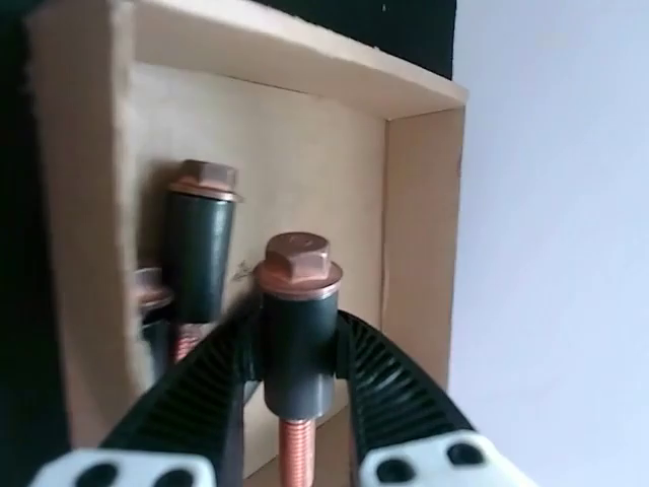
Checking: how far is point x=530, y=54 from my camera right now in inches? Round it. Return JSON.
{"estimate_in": 10}

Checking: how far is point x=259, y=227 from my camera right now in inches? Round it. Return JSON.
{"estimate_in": 7}

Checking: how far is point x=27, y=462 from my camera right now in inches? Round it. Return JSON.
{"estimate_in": 5}

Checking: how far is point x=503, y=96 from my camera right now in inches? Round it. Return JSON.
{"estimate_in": 11}

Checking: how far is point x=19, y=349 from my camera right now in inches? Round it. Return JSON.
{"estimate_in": 4}

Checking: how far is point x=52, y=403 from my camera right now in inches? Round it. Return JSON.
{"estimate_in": 5}

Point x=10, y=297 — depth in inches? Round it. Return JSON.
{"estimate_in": 4}

